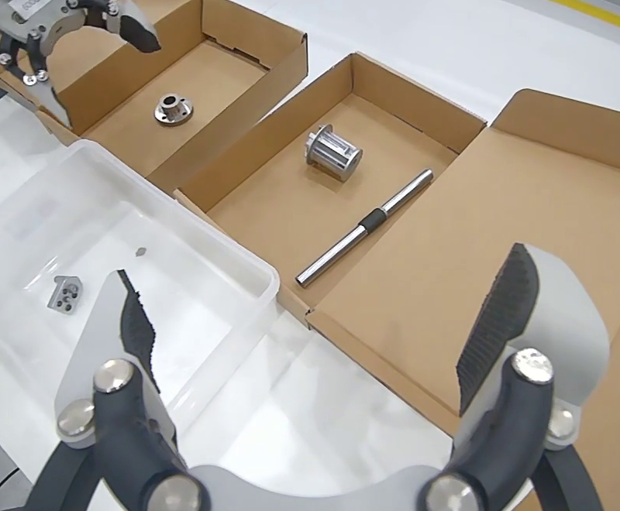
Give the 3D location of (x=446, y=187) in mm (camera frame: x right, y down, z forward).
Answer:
(146, -69, 387)

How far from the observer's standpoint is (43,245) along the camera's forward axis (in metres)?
0.467

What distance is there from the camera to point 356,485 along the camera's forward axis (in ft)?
1.153

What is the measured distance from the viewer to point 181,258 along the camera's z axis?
45.3 centimetres

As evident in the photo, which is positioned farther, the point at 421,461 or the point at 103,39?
the point at 103,39

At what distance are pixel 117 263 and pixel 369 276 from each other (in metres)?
0.301

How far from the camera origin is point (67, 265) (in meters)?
0.459

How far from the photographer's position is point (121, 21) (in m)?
0.350

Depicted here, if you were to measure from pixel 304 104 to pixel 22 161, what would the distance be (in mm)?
405

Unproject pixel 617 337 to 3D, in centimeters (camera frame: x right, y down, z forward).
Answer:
(23.6, 6.5, 26.8)

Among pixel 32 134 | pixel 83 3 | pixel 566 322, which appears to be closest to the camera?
pixel 566 322

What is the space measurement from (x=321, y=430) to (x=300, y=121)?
0.385 metres

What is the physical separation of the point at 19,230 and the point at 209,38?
1.335 feet

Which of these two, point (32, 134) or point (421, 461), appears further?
point (32, 134)

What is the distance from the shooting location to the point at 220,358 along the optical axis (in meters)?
0.353

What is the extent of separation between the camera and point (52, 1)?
31.3 cm

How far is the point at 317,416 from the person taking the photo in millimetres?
379

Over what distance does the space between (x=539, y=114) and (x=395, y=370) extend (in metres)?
0.309

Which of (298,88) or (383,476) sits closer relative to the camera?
(383,476)

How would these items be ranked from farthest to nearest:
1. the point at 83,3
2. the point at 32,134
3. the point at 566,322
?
the point at 32,134 > the point at 83,3 > the point at 566,322

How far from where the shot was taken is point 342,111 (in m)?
0.541

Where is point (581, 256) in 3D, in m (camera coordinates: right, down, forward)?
(0.245, 0.004, 0.316)

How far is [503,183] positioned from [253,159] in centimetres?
30.9
